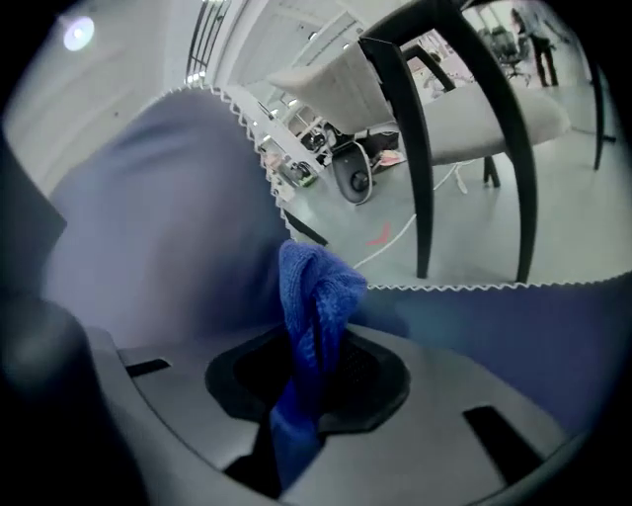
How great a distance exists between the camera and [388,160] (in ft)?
3.44

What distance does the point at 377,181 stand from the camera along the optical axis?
111.0 centimetres

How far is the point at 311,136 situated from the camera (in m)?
2.56

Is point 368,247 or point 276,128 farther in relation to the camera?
point 276,128

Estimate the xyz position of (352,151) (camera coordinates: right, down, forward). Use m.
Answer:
(0.275, -0.715, 0.974)

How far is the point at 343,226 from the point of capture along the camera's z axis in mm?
1074

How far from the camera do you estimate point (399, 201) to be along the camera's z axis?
0.82 m

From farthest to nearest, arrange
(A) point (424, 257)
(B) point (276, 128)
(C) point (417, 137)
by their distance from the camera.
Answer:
(B) point (276, 128), (A) point (424, 257), (C) point (417, 137)

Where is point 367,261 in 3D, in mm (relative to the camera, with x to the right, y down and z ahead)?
(268, 66, 729)

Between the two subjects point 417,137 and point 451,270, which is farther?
point 451,270

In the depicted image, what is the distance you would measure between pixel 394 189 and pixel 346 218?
0.41 metres

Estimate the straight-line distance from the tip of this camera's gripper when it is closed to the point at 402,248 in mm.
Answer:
665

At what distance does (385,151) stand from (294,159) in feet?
6.70

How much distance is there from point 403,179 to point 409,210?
1.162 ft

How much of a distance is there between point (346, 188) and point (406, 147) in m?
0.99

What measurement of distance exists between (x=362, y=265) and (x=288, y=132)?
274.7 centimetres

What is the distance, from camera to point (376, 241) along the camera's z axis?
76.9 cm

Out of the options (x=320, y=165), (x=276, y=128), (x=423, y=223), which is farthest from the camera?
(x=320, y=165)

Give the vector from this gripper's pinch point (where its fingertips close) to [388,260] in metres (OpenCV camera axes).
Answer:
(0.347, 0.002, 0.540)

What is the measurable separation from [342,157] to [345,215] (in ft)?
1.50

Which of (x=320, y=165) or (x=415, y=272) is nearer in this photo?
(x=415, y=272)

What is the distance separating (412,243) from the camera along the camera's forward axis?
0.60 metres

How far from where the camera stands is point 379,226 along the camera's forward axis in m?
0.82

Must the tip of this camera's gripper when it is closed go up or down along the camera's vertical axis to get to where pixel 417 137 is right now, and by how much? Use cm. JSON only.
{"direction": "up", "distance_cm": 20.6}

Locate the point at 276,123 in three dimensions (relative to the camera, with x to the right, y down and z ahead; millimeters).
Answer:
(-678, -2193, 2114)

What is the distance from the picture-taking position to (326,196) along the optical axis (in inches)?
66.70

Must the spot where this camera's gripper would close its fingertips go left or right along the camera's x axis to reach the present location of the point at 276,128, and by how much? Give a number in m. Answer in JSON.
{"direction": "left", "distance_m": 0.655}
